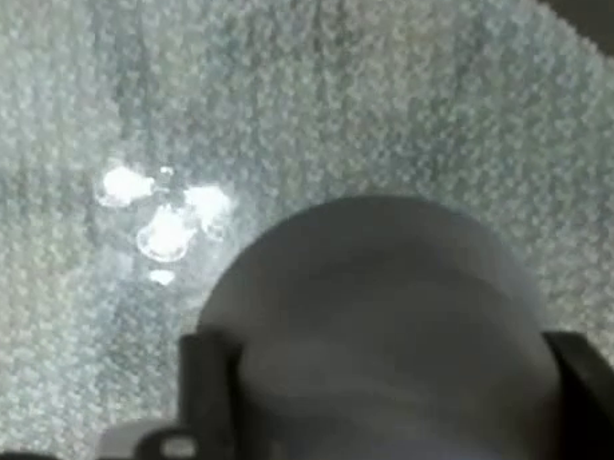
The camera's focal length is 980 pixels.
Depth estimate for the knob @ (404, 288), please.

15.3 cm

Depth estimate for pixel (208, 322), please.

16.7 cm

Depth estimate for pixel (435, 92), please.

20.7 cm

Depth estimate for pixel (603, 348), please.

21.7 cm

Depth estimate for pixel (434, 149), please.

20.9 cm

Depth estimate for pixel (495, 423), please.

14.7 cm

